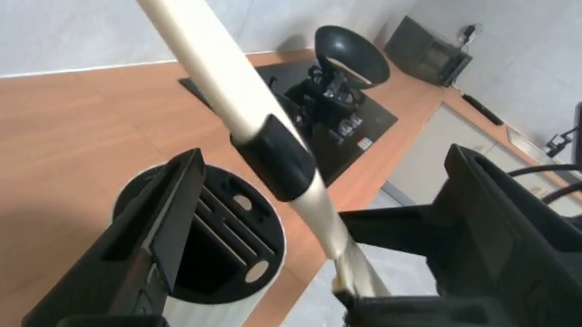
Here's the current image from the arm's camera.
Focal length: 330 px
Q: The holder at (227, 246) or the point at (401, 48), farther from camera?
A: point at (401, 48)
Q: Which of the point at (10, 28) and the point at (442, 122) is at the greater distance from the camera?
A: point at (442, 122)
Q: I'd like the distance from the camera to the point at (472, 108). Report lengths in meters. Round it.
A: 1.9
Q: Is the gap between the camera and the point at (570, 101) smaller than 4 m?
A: Yes.
